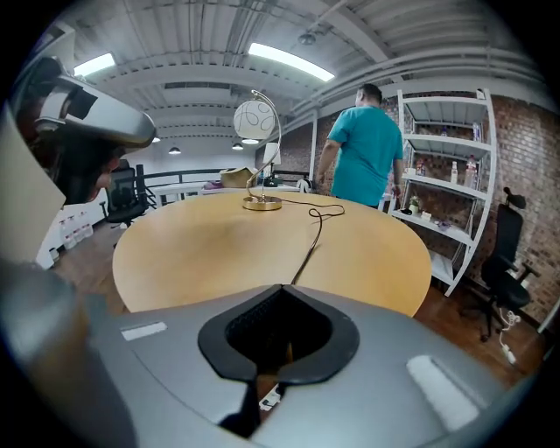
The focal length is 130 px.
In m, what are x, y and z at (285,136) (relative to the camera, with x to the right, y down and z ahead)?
(0.157, -3.009, 4.221)

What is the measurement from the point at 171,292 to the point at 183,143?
636.0cm

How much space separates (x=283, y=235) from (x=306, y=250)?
0.068m

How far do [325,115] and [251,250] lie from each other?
3585mm

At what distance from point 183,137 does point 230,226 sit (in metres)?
6.286

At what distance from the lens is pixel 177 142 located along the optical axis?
3969mm

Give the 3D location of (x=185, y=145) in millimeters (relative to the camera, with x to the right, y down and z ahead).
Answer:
(-3819, -3007, 4188)

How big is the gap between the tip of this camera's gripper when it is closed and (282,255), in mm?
97

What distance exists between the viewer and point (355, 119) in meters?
0.681

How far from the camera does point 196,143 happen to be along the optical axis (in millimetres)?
4372

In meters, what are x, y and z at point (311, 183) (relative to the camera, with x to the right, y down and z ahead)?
(0.660, -0.827, 2.822)

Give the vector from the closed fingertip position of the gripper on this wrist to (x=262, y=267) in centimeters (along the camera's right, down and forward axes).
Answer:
(-1.9, 1.1, 6.8)

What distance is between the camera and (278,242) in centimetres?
24.2

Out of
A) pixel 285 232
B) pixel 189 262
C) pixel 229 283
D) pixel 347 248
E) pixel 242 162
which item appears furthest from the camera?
pixel 242 162

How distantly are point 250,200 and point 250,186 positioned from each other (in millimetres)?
605

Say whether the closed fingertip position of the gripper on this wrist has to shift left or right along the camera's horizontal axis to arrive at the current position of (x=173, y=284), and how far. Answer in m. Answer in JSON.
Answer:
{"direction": "left", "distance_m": 0.123}

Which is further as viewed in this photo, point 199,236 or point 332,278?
point 199,236

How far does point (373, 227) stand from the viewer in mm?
342

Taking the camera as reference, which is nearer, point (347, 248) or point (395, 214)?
point (347, 248)

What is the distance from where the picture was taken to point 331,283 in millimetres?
149

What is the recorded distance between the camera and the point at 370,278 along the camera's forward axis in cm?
15.1

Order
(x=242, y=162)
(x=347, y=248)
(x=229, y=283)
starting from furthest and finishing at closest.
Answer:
(x=242, y=162) > (x=347, y=248) > (x=229, y=283)

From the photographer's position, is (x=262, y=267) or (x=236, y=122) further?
(x=236, y=122)

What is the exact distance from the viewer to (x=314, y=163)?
3133 millimetres

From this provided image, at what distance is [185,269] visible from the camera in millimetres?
153

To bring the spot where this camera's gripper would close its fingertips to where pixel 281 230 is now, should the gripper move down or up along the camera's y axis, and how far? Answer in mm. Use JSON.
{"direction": "up", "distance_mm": 30}

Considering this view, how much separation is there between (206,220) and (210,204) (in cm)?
21.7
